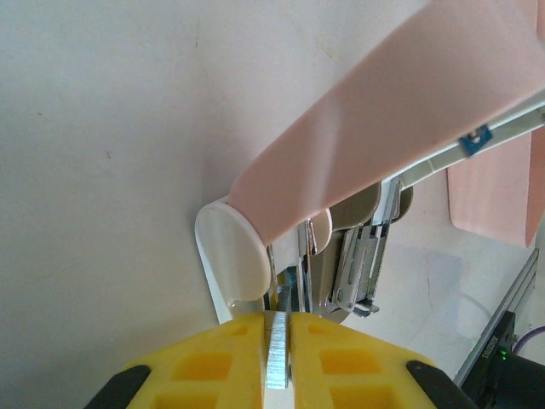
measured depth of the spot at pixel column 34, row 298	6.6 centimeters
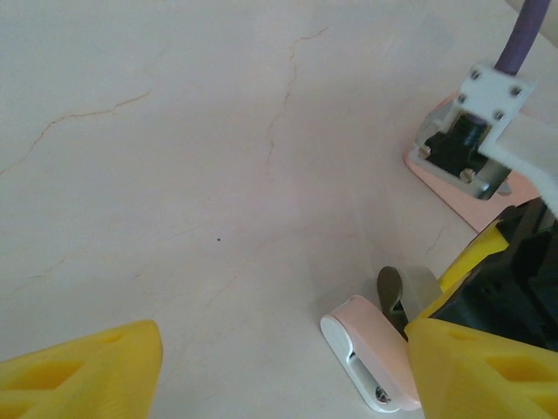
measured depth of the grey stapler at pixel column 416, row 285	20.8 centimeters
